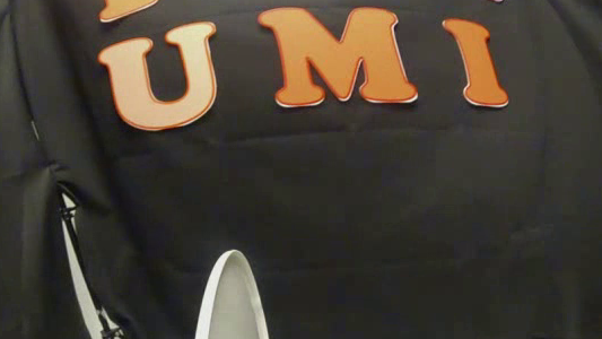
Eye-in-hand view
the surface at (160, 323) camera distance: 1.190 meters
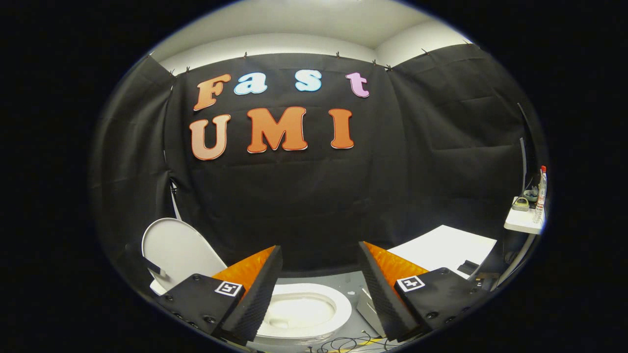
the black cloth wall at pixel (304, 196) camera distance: 1.135 meters
